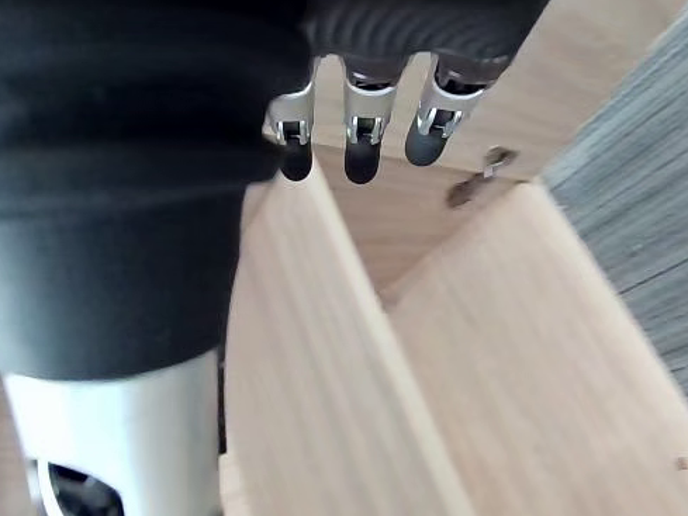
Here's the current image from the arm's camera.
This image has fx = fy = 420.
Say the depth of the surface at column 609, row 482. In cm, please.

43.7 cm.

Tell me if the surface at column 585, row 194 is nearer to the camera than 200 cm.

Yes.

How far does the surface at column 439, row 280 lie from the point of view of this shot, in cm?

58.9 cm.

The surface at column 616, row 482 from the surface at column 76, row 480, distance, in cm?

51.6 cm.

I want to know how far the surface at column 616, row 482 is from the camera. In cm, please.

43.3 cm.

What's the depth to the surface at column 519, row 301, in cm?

50.8 cm.

